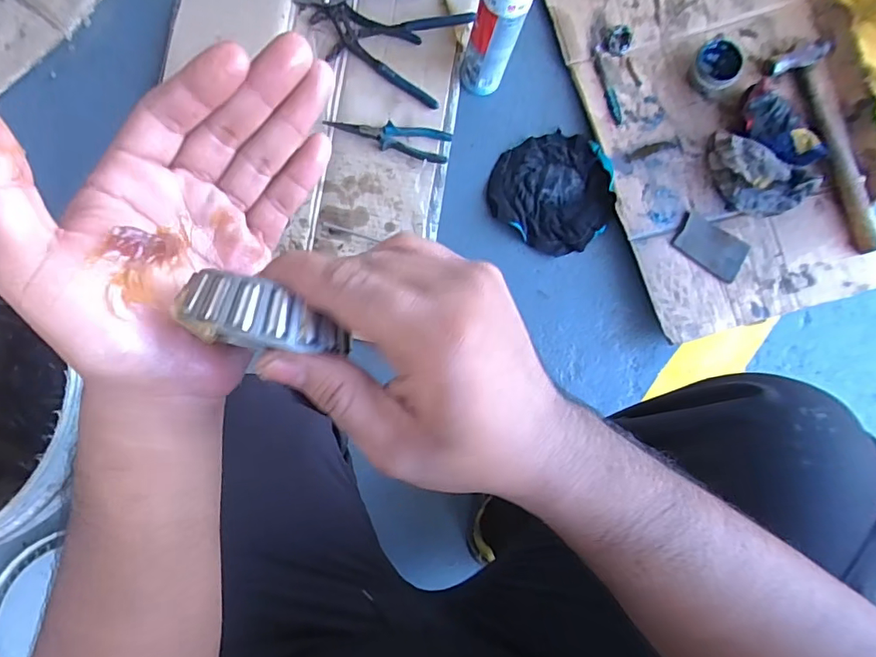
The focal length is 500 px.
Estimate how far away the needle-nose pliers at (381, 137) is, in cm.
77.7
